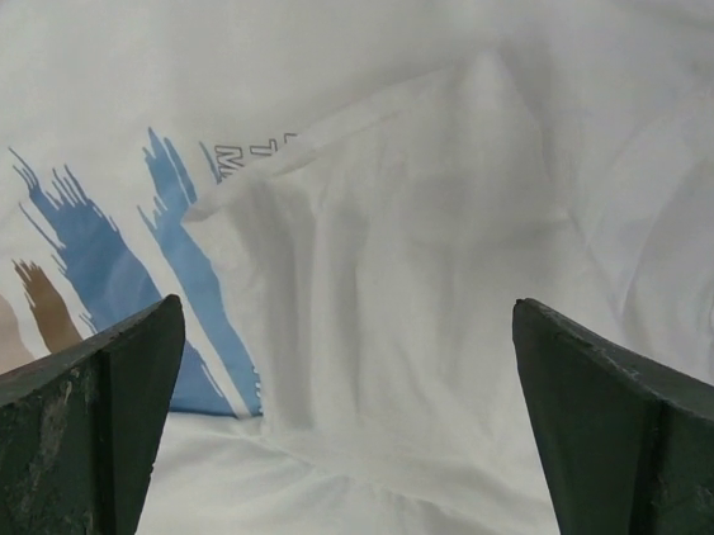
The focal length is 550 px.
I need to center on the blue strokes at [97, 256]. Shift left or right? Reply in plain English. -> Hmm, left.
How far is it, along the gripper's heading, from the fingertips to the blue strokes at [97, 256] in centimetres? Reply in plain English. -> 8.5cm or so.
